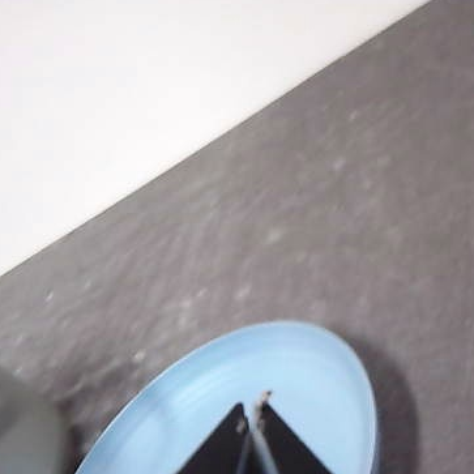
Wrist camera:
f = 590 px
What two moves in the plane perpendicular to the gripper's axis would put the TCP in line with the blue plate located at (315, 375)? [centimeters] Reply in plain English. Shift 3.4 centimeters to the right and 7.6 centimeters down.
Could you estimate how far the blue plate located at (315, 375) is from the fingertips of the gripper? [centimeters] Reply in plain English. Estimated at 18.4 centimeters.
